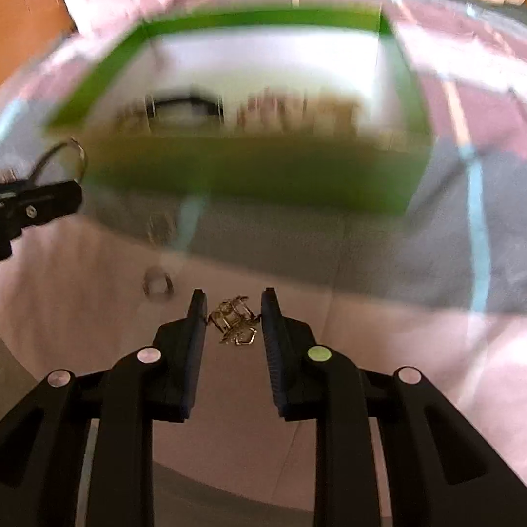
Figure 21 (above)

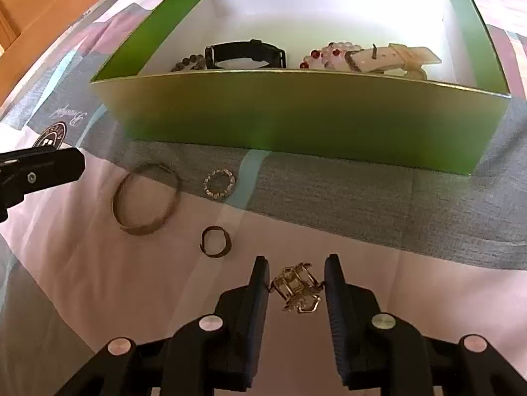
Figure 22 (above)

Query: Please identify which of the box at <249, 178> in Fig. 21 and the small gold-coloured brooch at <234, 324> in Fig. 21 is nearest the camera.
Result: the small gold-coloured brooch
